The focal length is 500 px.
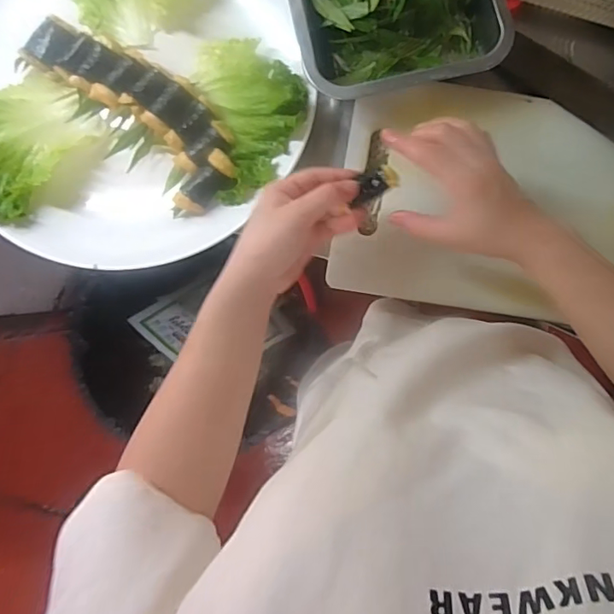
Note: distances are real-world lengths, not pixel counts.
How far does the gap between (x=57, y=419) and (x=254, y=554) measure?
1.546m

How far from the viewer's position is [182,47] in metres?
0.504

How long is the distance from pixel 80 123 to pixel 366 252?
11.76 inches

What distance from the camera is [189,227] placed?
491 mm

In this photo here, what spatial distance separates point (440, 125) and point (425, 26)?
165mm

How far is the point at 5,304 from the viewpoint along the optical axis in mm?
834

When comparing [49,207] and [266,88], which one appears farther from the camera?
[49,207]

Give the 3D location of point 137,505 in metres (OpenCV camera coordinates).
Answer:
(-0.092, 0.108, 0.329)

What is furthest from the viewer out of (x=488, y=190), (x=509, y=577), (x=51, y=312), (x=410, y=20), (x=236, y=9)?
(x=51, y=312)

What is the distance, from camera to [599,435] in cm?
23.5

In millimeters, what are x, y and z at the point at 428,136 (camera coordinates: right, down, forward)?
(93, -132, 356)

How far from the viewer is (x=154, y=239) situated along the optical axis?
0.493 m

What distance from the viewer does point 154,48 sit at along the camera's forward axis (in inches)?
19.70

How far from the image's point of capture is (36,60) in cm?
49.6

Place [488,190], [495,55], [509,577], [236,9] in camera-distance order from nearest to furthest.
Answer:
[509,577] → [488,190] → [495,55] → [236,9]

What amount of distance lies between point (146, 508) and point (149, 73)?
1.216ft

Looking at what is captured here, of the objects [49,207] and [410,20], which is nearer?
[410,20]

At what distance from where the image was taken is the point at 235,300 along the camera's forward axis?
383 mm

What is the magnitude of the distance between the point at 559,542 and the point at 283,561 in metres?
0.112

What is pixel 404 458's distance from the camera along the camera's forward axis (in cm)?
25.0

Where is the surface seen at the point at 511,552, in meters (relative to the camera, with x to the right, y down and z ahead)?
(0.085, 0.097, 0.208)

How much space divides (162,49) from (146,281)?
585 millimetres

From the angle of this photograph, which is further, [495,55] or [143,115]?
[143,115]
